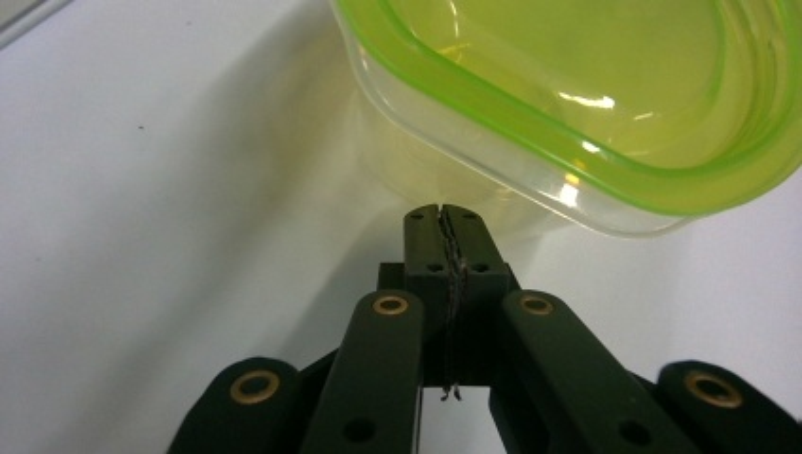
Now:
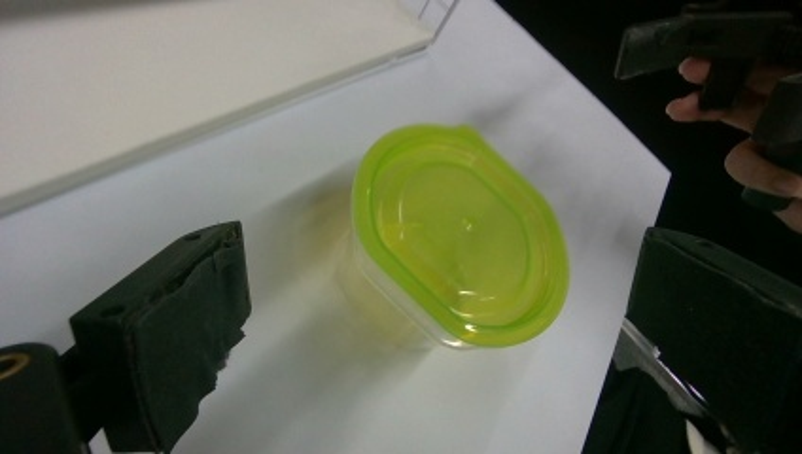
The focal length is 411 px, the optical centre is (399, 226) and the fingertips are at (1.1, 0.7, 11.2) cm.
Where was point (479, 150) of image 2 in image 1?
out of view
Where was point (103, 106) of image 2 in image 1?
out of view
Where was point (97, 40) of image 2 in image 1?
out of view
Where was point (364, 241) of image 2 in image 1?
[376, 48]
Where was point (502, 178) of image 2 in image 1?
out of view
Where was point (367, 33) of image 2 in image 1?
out of view
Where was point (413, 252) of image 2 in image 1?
[479, 54]
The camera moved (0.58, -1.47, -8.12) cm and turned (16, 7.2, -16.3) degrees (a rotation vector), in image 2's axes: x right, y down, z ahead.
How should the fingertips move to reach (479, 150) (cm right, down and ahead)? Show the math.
Same point in image 1: out of view, so can't triangulate
Depth by eye ≈ 19.8 cm
Right of the camera = (x − centre x) × depth / focal length = (479 − 399) × 19.8 / 411 = 3.9 cm
Down from the camera = (y − centre y) × depth / focal length = (150 − 226) × 19.8 / 411 = -3.7 cm
From the fingertips = (right, down, depth) − fingertips = (3.9, -3.7, 19.8) − (1.1, 0.7, 11.2) = (2.8, -4.4, 8.6) cm
If I closed now, would that point be between the fingertips? no
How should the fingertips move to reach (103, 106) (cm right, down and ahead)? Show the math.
Same point in image 1: out of view, so can't triangulate
Depth by eye ≈ 17.5 cm
Right of the camera ≈ -12.8 cm
Down from the camera ≈ -5.2 cm
From the fingertips = (right, down, depth) − fingertips = (-12.8, -5.2, 17.5) − (1.1, 0.7, 11.2) = (-13.9, -5.9, 6.3) cm
If I closed now, would that point be between the fingertips? no
